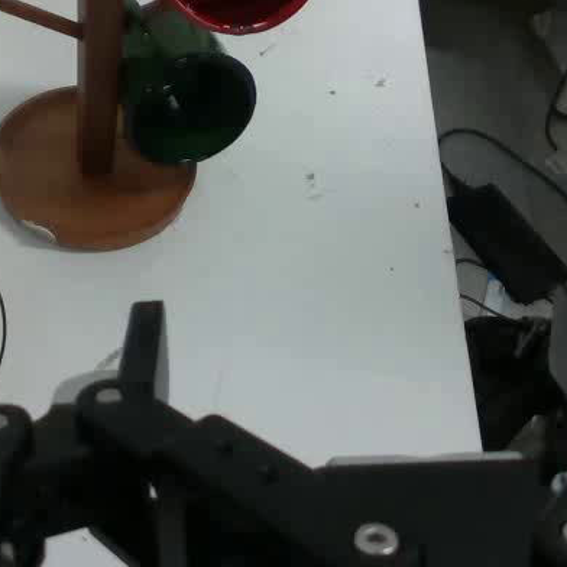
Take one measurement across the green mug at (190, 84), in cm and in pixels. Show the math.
Actual size ≈ 8.6 cm
Opposite edges: (122, 80), (255, 88)
Size in pixels = √((255 - 122)² + (88 - 80)²) = 133 px
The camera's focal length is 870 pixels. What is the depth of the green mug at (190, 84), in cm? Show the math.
Distance = focal length · actual size / size in pixels = 870 · 8.6 / 133 = 56.3 cm
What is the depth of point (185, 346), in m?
0.561
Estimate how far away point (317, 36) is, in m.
0.782
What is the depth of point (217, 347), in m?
0.565
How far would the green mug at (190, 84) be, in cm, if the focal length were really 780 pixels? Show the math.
Distance = focal length · actual size / size in pixels = 780 · 8.6 / 133 = 50.4 cm
